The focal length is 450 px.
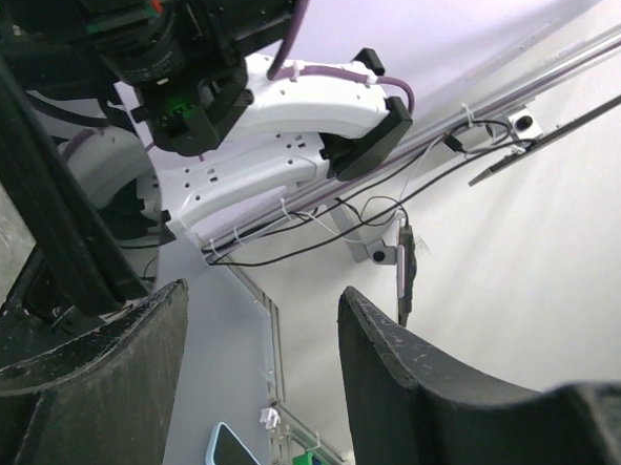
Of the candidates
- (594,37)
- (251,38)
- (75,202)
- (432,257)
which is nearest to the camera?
(75,202)

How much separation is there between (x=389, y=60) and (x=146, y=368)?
782mm

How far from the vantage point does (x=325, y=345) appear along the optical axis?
1458 millimetres

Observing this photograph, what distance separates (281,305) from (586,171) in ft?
2.789

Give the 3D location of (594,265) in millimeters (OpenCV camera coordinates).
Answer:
(851, 98, 1409)

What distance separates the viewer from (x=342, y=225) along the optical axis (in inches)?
35.18

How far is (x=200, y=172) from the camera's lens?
49.2 centimetres

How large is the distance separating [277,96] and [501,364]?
5.499 ft

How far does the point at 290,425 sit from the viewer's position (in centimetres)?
85.1

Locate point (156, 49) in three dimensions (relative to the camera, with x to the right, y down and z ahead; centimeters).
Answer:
(-8.2, -9.7, 23.5)

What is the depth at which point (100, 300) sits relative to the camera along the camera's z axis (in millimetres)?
134

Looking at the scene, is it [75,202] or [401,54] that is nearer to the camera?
[75,202]

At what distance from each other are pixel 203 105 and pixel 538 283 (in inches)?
55.10

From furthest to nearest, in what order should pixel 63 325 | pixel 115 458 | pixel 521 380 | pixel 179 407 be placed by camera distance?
pixel 521 380 > pixel 179 407 > pixel 63 325 > pixel 115 458

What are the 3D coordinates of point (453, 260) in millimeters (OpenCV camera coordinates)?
(400, 80, 1305)

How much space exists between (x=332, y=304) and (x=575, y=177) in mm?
704

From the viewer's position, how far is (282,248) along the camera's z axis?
3.078 ft

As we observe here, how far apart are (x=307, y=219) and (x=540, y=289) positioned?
37.51 inches

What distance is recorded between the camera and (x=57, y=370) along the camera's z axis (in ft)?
0.244

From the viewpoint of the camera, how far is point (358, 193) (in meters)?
0.871

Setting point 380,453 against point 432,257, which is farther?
point 432,257

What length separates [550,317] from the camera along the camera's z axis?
5.148 ft

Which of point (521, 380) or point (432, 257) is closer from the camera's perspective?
point (432, 257)
